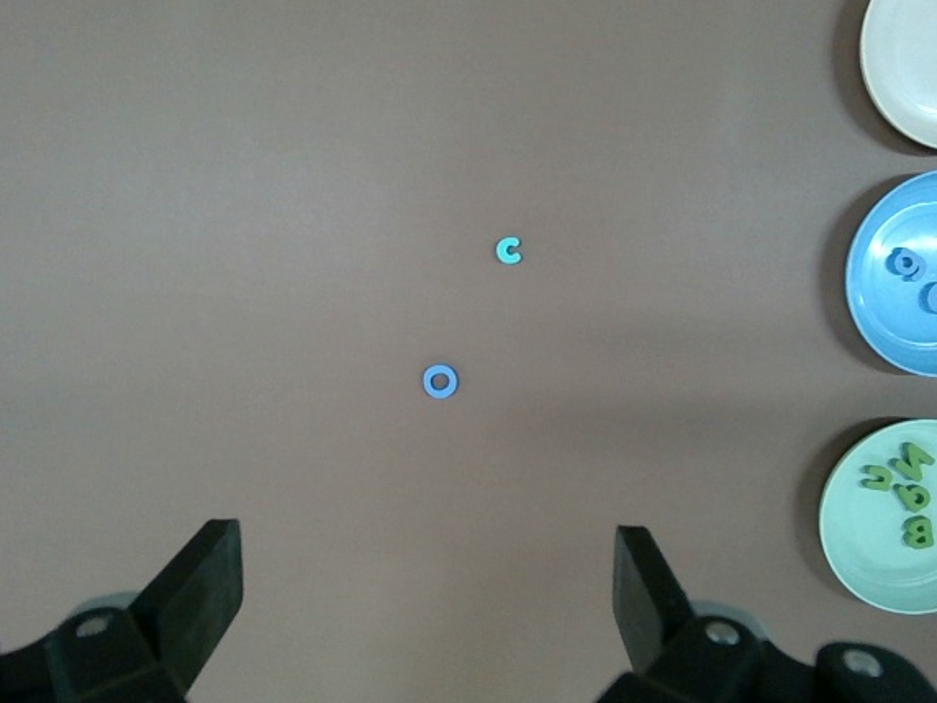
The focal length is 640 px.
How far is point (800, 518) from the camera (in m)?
0.646
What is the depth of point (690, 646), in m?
0.102
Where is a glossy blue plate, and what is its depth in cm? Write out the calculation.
Location: (916, 269)
Edges: (916, 177), (916, 372)
Apparent size = 372 − 177 = 195 px
Physical size ≈ 18.9 cm
Distance = focal length × physical size ÷ apparent size = 640 × 18.9 ÷ 195 = 62.0 cm
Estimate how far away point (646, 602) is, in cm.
12.3
